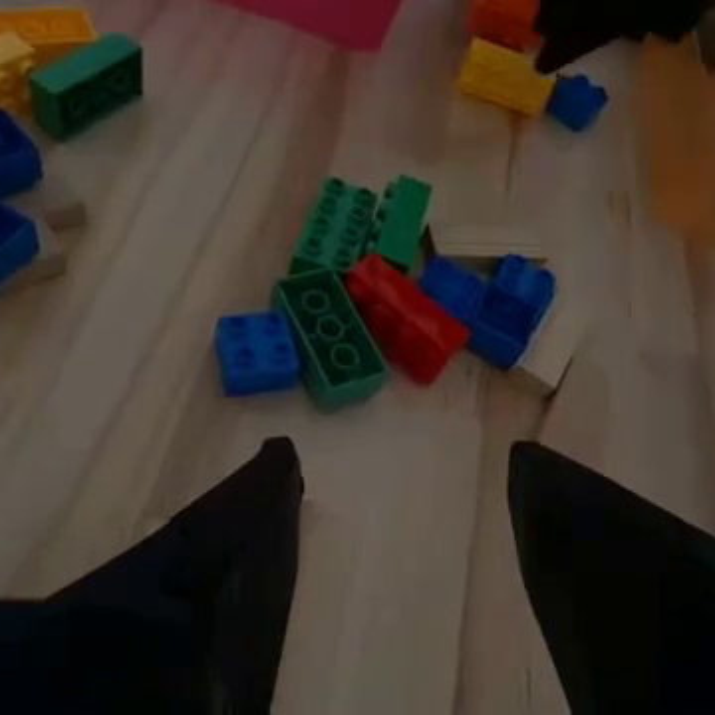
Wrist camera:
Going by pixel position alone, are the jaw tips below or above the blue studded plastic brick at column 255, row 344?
below
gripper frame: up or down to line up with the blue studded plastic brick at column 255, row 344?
down
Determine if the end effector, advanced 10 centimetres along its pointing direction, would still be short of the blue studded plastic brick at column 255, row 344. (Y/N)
Y
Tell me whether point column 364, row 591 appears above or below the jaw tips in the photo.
below
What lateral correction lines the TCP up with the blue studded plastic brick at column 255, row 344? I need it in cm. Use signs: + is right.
-5.5
